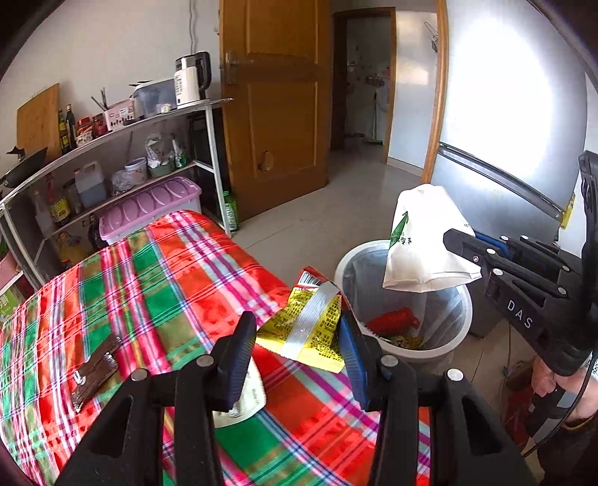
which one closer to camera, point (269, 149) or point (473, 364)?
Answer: point (473, 364)
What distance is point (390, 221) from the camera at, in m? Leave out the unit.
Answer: 1.392
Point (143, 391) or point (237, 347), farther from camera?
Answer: point (237, 347)
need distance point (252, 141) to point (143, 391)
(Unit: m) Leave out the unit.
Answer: 1.269
